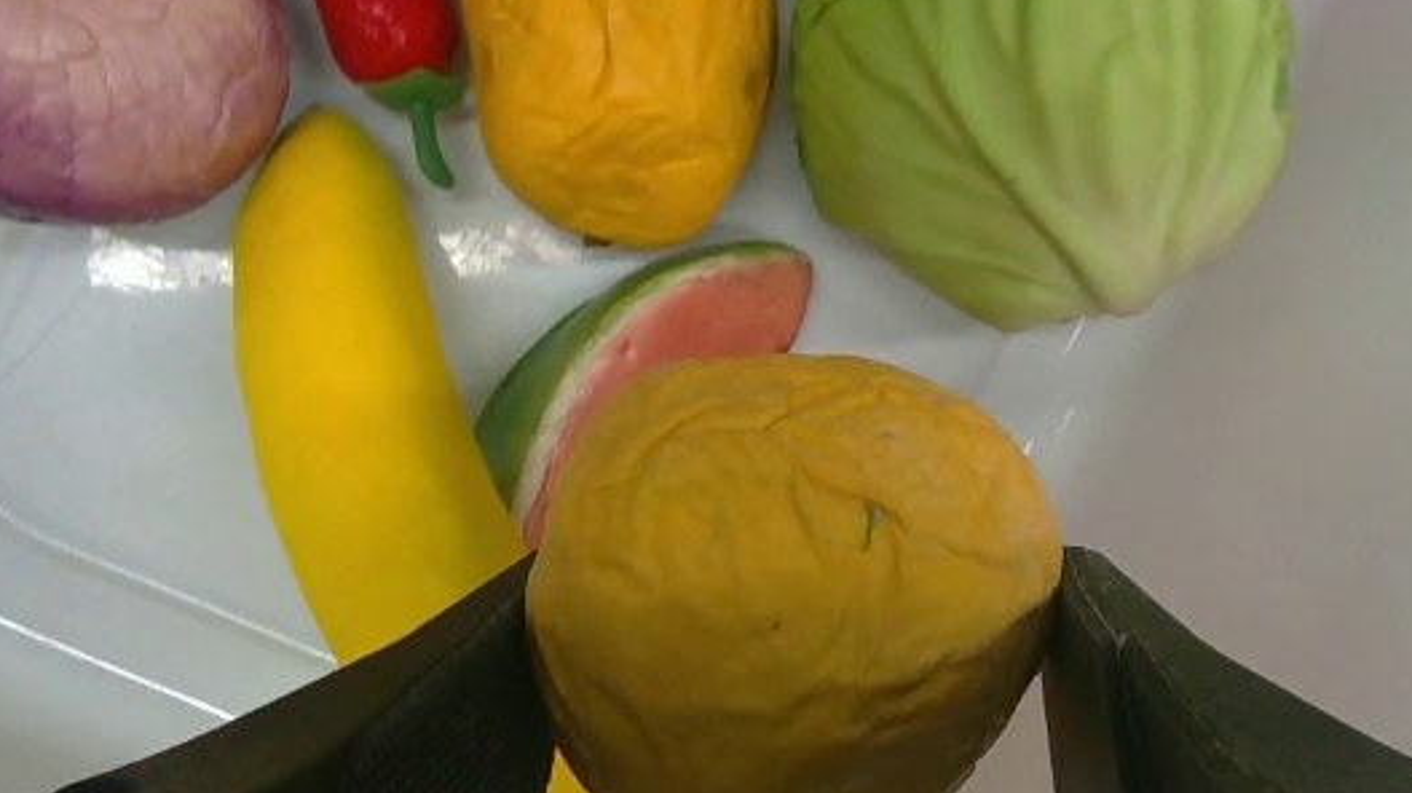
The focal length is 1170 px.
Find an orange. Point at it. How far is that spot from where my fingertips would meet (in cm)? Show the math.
Where the fingertips would meet: pixel (806, 575), depth ≈ 14.9 cm
Orange: pixel (789, 580), depth ≈ 10.8 cm
Ahead = object depth - fingertip depth = 10.8 - 14.9 = -4.1 cm
Right of the fingertips ≈ 0.0 cm
Down from the fingertips ≈ -0.5 cm
Distance = √(ahead² + right² + down²) = √((-4.1)² + 0.0² + (-0.5)²) = 4.1 cm
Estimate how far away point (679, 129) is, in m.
0.214
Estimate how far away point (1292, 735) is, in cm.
8.7
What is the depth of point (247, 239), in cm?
21.4
